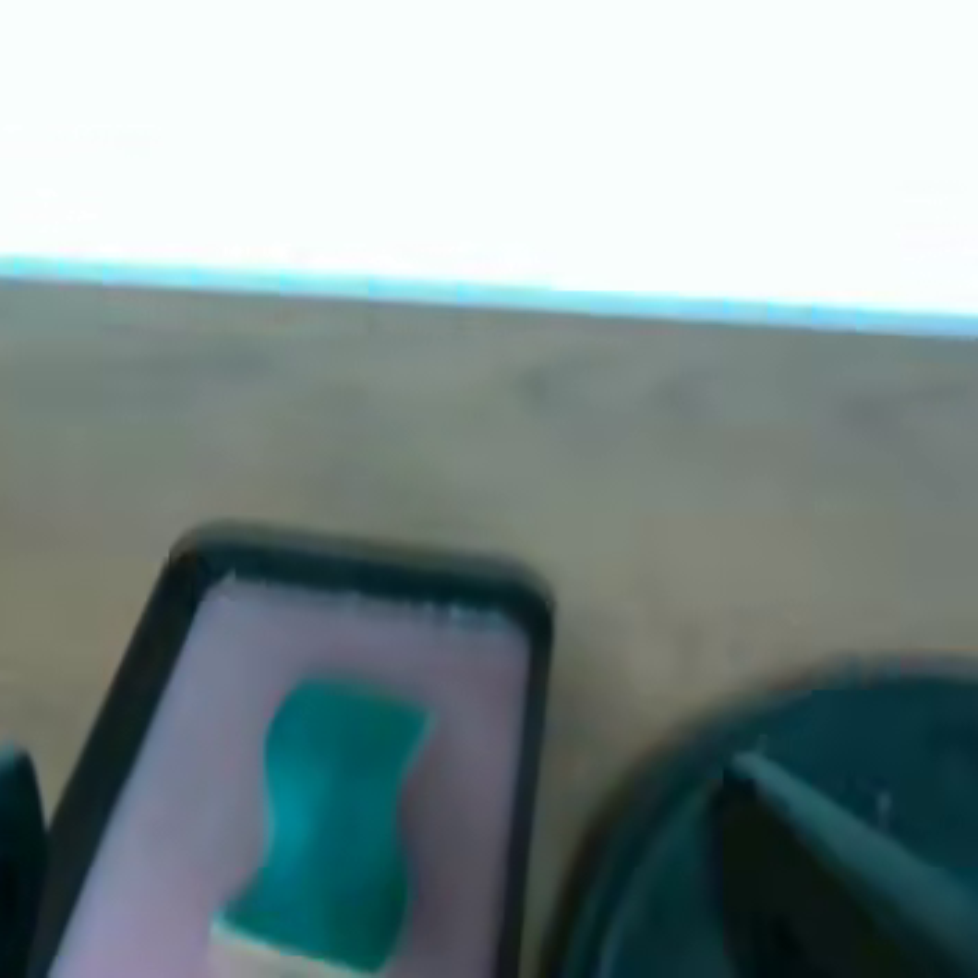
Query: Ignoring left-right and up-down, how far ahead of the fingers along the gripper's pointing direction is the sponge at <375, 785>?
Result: The sponge at <375, 785>: 20.3 centimeters.
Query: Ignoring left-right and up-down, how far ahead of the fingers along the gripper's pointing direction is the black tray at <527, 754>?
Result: The black tray at <527, 754>: 22.9 centimeters.
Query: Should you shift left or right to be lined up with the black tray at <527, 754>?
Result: For the black tray at <527, 754>, it's right.
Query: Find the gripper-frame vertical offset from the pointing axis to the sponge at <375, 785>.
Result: It's 20.0 centimeters down in the gripper's frame.
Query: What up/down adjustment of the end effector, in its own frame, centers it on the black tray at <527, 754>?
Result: Move the gripper 20.8 centimeters down.
